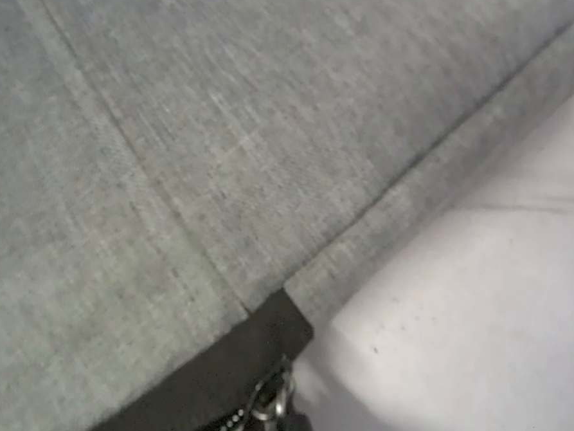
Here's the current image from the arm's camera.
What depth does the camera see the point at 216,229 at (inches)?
3.6 inches
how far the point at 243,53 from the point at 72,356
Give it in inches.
2.9 inches
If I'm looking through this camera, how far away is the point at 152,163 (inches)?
3.8 inches
